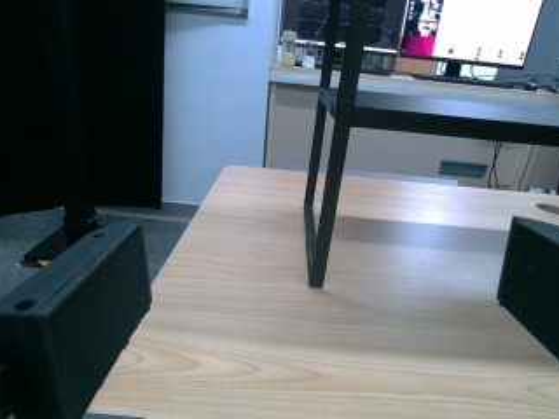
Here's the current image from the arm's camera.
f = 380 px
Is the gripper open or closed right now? It's open.
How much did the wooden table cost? The photo can't tell me that.
Point <6, 205> closer than the black shelf leg @ <324, 210>? (yes/no) No.
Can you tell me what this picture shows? A robot gripper's view of a light wooden table with a black metal-framed shelf standing on it, and a desk with monitors in the background.
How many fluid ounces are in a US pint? 16 fluid ounces.
